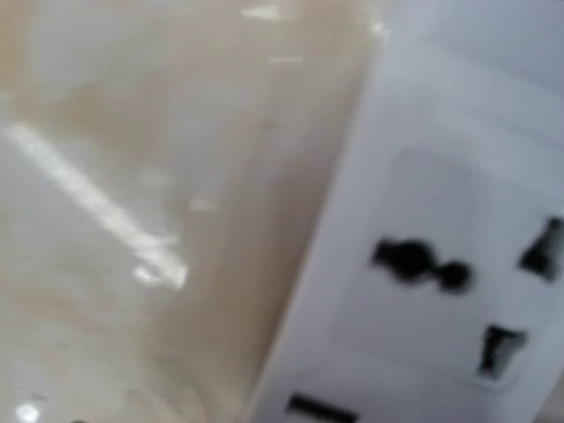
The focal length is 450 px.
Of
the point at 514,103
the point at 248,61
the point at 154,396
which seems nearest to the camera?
the point at 514,103

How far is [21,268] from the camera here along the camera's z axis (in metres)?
0.113

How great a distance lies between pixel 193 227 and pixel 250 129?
26mm

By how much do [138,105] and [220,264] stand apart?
1.64 inches

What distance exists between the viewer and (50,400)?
4.74 inches

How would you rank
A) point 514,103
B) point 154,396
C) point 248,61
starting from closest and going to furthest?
point 514,103, point 248,61, point 154,396

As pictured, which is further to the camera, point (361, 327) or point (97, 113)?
point (97, 113)

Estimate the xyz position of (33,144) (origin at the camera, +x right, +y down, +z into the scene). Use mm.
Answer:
(-62, -17, 105)

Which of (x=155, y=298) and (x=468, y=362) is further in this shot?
(x=155, y=298)

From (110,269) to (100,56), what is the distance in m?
0.052

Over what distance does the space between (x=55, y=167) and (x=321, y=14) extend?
73mm

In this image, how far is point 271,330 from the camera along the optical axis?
106 mm

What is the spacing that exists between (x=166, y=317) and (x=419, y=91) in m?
0.079

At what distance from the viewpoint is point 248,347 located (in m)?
0.108

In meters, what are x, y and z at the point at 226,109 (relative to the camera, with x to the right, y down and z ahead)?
(-0.011, -0.022, 0.097)

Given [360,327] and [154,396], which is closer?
[360,327]

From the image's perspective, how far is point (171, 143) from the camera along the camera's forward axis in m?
0.100

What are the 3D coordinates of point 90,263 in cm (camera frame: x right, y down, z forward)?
(-4.8, 1.3, 10.9)

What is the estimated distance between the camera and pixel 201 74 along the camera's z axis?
0.316 feet

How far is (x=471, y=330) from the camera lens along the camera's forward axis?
0.070m

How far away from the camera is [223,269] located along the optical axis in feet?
0.343

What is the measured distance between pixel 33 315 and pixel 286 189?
8.0 cm

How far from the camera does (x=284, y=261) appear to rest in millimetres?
102
